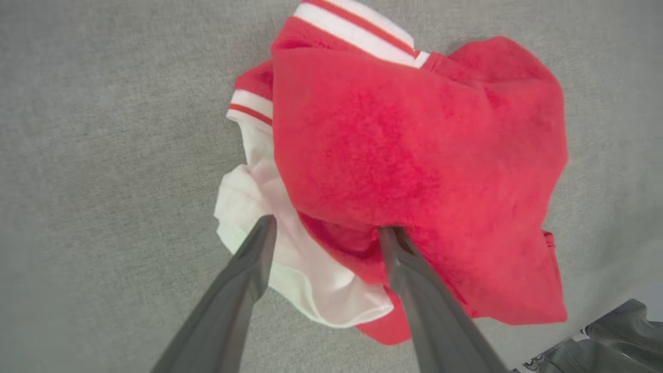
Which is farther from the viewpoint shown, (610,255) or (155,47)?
(610,255)

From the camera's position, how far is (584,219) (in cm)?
25.3

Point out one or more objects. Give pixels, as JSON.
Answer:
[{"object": "white sleeve", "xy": [259, 192]}]

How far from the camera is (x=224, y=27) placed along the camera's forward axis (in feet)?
0.540

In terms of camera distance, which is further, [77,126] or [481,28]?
[481,28]

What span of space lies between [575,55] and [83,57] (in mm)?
410

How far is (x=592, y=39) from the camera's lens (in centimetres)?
25.0

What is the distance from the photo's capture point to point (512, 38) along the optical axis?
0.219 m

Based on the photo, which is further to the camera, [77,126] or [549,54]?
[549,54]

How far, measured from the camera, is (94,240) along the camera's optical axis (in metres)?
0.151

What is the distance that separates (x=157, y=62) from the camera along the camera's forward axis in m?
0.155

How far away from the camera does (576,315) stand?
27.3 centimetres

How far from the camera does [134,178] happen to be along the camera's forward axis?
154mm

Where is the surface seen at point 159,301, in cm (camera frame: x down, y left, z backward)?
(7.8, 11.0, -16.1)

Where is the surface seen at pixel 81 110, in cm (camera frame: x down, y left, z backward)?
(-4.2, 15.0, -14.8)

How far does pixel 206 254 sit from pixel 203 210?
2.9 cm

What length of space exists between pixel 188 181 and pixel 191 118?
4.0 cm

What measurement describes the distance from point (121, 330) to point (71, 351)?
3.6cm
